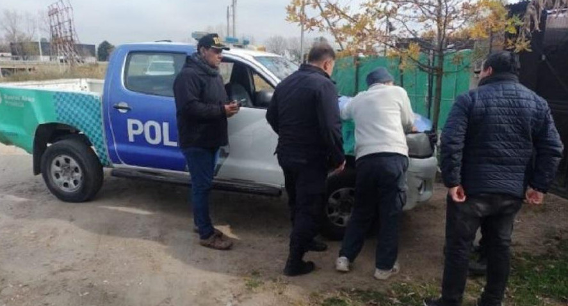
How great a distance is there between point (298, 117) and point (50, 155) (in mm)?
3357

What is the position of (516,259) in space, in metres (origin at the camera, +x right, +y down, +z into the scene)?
(2.03, 0.93, 4.30)

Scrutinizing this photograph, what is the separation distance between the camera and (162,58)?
5.20m

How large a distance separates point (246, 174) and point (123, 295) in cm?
171

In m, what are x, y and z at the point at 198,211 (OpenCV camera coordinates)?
(-0.78, 0.54, 4.50)

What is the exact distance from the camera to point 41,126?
226 inches

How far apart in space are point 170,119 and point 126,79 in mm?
747

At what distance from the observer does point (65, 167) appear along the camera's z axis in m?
5.67

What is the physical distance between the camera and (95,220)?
5.22 meters

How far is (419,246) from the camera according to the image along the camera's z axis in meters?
4.63

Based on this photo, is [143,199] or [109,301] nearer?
[109,301]

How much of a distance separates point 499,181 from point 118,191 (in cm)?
472

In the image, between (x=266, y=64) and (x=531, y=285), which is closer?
(x=531, y=285)

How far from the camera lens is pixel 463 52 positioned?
644cm

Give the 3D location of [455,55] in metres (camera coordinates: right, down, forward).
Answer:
(2.22, -1.26, 6.40)

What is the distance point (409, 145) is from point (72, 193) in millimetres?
3825

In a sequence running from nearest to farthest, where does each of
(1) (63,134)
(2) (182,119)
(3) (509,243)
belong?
(3) (509,243)
(2) (182,119)
(1) (63,134)

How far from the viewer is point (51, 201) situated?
19.2 feet

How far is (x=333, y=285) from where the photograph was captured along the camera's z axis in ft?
12.5

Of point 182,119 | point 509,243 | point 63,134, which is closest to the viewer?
point 509,243

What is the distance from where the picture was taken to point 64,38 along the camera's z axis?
2970 centimetres

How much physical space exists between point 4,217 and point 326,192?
3.53m
